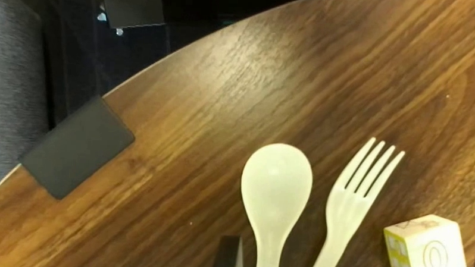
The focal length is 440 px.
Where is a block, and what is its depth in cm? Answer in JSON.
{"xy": [422, 241], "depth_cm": 23.1}
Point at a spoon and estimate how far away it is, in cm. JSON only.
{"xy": [277, 175], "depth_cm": 22.9}
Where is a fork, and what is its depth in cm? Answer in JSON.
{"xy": [351, 197], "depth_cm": 24.3}
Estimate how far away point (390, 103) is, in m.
0.241
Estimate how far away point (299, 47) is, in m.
0.227
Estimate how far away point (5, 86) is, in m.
0.834
